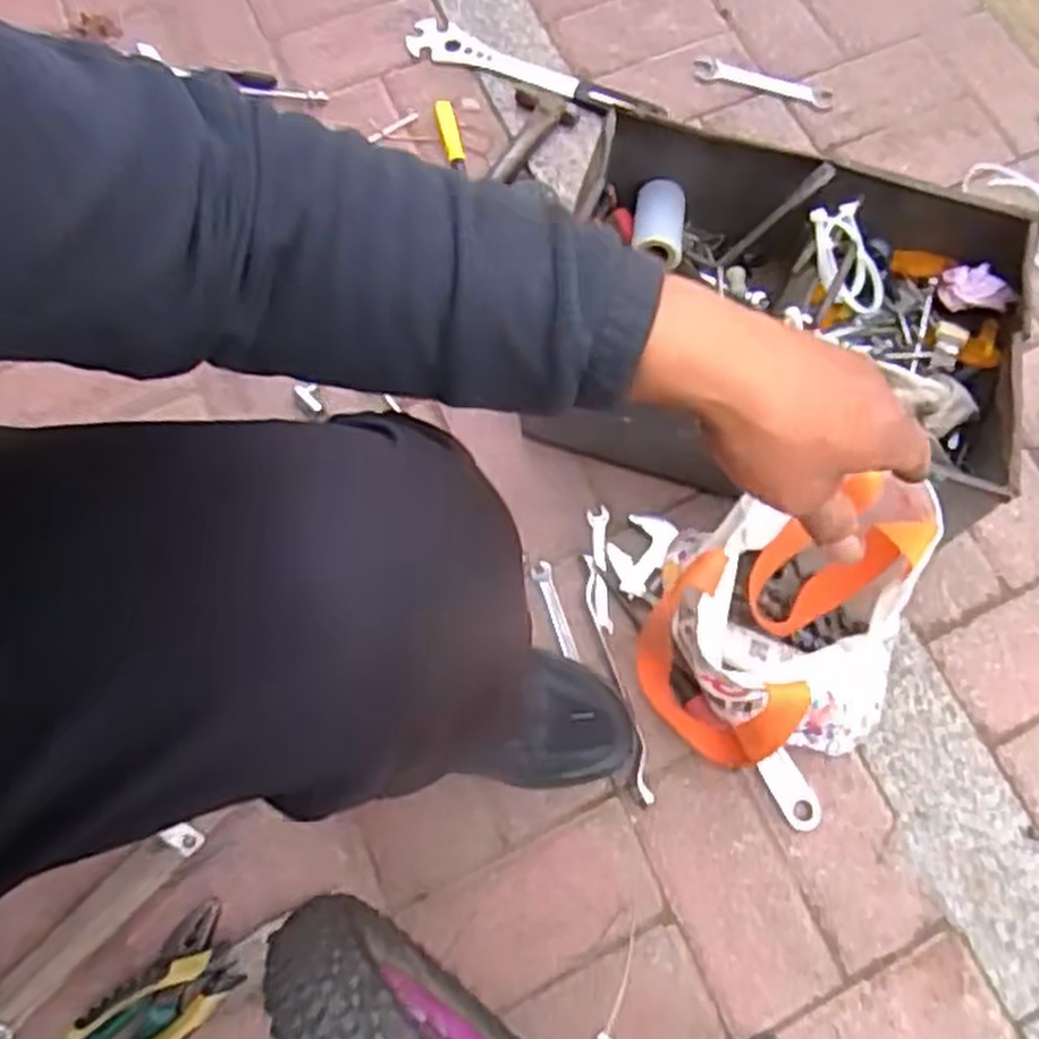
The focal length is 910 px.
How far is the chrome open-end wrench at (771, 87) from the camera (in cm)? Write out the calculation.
Opposite edges: (694, 66), (830, 100)
Actual span across the view ≈ 16.2 cm
Span in the image = √((830 - 694)² + (100 - 66)²) = 140 px
Depth = focal length × actual span / span in the image = 910 × 16.2 / 140 = 105.3 cm
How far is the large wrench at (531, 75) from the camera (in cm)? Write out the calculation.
Opposite edges: (407, 33), (657, 112)
Actual span across the view ≈ 30.6 cm
Span in the image = √((657 - 407)² + (112 - 33)²) = 262 px
Depth = focal length × actual span / span in the image = 910 × 30.6 / 262 = 106.3 cm
